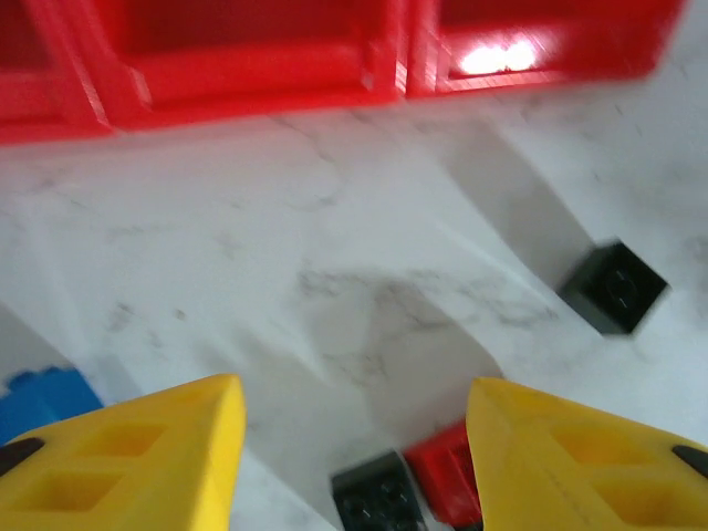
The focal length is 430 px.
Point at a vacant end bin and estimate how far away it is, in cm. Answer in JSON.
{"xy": [175, 61], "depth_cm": 16.2}
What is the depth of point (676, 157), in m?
0.23
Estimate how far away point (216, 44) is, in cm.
21.1
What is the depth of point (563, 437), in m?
0.07
